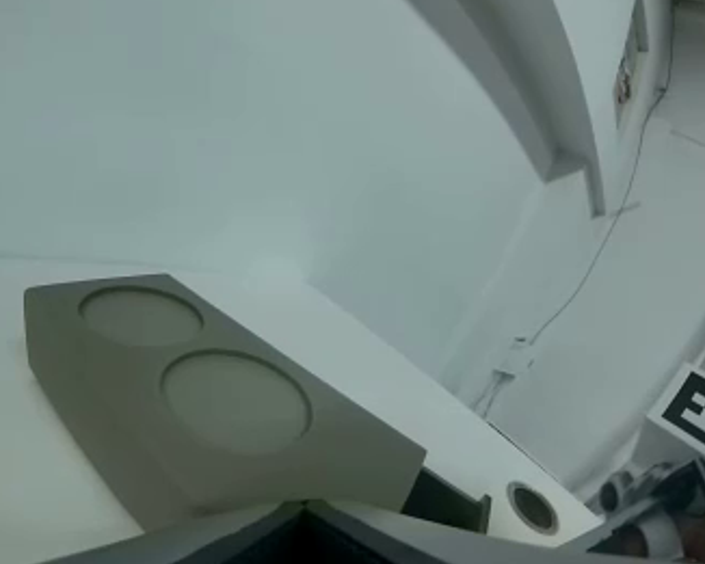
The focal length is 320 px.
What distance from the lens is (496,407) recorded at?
1.896 metres

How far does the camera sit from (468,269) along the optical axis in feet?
3.652

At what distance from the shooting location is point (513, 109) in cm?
87.9

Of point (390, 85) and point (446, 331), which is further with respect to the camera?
point (446, 331)

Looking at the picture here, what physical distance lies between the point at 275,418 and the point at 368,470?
0.055 m

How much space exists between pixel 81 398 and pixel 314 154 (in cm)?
48.7

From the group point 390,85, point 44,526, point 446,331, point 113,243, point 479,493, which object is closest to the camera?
point 44,526

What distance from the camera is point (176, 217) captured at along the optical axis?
1.350ft

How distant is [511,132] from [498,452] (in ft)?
3.007

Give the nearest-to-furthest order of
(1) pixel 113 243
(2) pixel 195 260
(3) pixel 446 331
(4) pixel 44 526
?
(4) pixel 44 526 → (1) pixel 113 243 → (2) pixel 195 260 → (3) pixel 446 331

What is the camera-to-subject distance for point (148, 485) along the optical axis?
0.101m

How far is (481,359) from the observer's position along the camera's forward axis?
5.412 ft

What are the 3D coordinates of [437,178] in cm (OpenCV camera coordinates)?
(20.1, -24.5, 77.5)

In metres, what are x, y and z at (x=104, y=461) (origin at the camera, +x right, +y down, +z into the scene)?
(-0.122, 0.086, 0.117)

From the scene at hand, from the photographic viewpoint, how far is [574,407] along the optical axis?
5.627ft

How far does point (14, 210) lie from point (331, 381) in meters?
0.419

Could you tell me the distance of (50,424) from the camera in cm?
13.7

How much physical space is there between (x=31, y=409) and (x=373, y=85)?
629 mm

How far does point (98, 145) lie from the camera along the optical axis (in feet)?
1.018

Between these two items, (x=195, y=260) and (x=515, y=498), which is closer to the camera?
(x=515, y=498)

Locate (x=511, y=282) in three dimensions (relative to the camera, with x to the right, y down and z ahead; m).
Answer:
(0.719, -0.016, 1.452)

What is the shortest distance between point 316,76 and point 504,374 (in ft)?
6.148

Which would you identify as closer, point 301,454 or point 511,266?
point 301,454
